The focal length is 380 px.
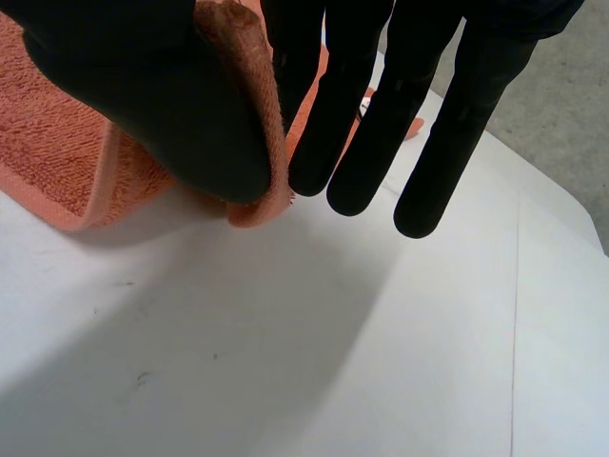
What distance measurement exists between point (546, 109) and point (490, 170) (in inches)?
7.86

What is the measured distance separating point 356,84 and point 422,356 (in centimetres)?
12.5

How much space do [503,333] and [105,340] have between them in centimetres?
20.9

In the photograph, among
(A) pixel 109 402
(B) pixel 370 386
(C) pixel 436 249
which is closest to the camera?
(A) pixel 109 402

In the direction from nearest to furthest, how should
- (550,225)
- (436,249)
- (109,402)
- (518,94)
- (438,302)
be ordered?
(109,402) < (438,302) < (436,249) < (550,225) < (518,94)

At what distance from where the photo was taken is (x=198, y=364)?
12.4cm

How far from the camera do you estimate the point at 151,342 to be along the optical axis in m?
0.122

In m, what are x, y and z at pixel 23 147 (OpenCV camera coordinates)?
(-0.109, -0.031, 0.145)

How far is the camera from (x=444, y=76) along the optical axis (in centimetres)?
57.2

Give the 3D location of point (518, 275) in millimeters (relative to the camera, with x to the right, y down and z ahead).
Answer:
(161, 37, 276)

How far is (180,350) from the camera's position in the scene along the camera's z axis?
124 mm

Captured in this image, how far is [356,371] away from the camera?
15.1cm

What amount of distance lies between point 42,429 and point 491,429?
0.169 m

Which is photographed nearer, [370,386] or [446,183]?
[446,183]

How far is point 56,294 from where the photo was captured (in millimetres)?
118

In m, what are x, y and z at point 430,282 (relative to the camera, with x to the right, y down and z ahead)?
(0.075, 0.033, 0.218)

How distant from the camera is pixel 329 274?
0.183 m

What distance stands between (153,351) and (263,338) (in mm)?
40

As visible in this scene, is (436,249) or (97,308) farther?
(436,249)

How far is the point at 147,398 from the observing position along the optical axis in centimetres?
11.0

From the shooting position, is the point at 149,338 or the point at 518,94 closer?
the point at 149,338

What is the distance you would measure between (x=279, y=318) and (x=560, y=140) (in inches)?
22.47

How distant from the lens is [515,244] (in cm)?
31.5
